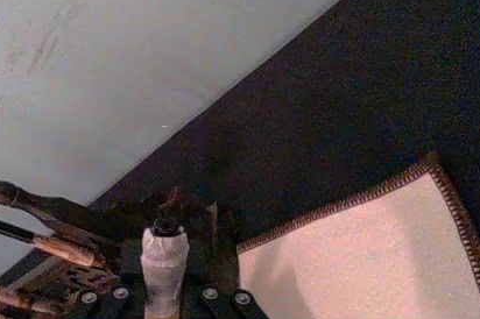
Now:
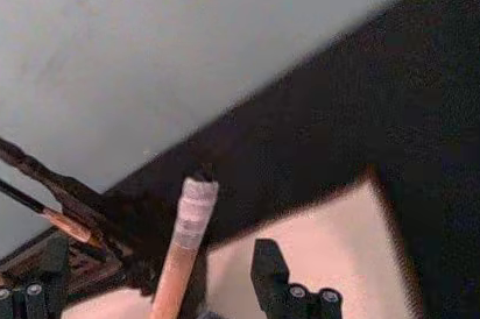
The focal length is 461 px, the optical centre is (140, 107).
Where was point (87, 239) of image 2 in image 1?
[91, 262]
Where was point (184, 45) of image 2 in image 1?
[186, 7]
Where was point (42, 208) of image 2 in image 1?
[31, 237]
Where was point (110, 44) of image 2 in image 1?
[100, 18]
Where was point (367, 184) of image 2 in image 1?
[428, 176]
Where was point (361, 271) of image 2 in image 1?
[427, 293]
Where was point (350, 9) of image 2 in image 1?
out of view
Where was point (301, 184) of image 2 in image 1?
[340, 169]
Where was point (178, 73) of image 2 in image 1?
[185, 39]
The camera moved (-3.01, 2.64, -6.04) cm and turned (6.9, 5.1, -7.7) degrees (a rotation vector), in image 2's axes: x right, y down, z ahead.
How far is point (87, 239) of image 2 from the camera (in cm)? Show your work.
Same point in image 1: (91, 262)
Lens distortion: small
Without the rotation = (91, 262) rotated by (-6.9, -5.1, 7.7) degrees = (20, 318)
Shift in y = 318 − 239 = 79 px
Pixels from centre = 318 − 107 = 211 px
Depth = (focal length × move down − pixels from centre × move ahead) / shift = (461 × 2.64 − 211 × (-6.04)) / 79 = (1217.04 − (-1274.44)) / 79 = 2491.48 / 79 = 31.5 cm
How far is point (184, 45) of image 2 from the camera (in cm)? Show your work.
Same point in image 1: (186, 7)
Lens distortion: small
Without the rotation = (186, 7) rotated by (-6.9, -5.1, 7.7) degrees = (153, 68)
Shift in x = 153 − 184 = -31 px
Pixels from centre = 153 − 140 = 13 px
Depth = (focal length × move right − pixels from centre × move ahead) / shift = (461 × (-3.01) − 13 × (-6.04)) / (-31) = (-1387.61 − (-78.52)) / (-31) = -1309.09 / (-31) = 42.2 cm
